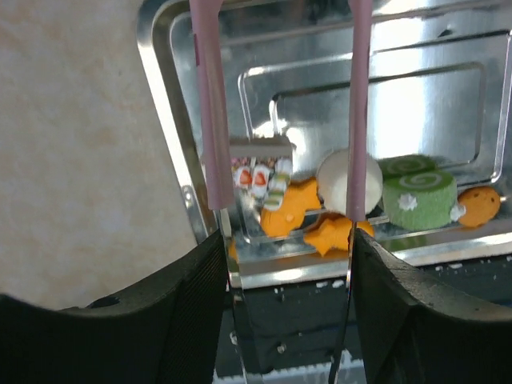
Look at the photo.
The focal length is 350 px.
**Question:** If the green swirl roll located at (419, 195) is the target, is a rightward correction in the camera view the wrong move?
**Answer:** No.

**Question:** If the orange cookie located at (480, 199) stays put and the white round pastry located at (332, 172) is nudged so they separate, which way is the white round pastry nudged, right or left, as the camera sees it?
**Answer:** Left.

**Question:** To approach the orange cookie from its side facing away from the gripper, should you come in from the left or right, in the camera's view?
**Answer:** Right.

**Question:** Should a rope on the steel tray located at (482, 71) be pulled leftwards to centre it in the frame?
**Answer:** Yes.

